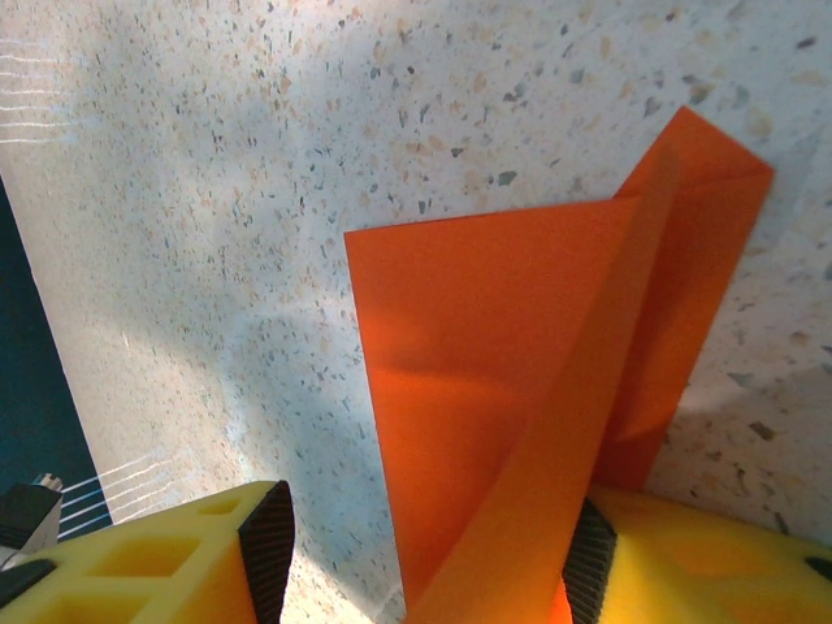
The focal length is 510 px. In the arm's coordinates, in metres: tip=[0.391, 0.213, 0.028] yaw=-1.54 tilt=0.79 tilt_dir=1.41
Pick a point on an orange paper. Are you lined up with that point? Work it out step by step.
Orange paper: at (501, 319)
Going straight down, the gripper lands at: (485, 465)
Error right in the picture ≈ 0.003 m
Error up in the picture ≈ 0.032 m
Picture right, in the arm's axes = (cos(yaw), sin(yaw)) = (cos(-1.54), sin(-1.54)) = (0.031, -1.000)
Picture up, in the arm's axes = (-sin(yaw), cos(yaw)) = (1.000, 0.031)
Move = error right × picture right + error up × picture up = 0.003 × (0.031, -1.000) + 0.032 × (1.000, 0.031) = (0.032, -0.002) m
Target = tip + move = (0.391, 0.213) + (0.032, -0.002) = (0.423, 0.211) m
Distance to move = √(0.032² + (-0.002)²) = 0.032 m
Lined up (within 0.02 m)? 0.032 ≥ 0.02, so no
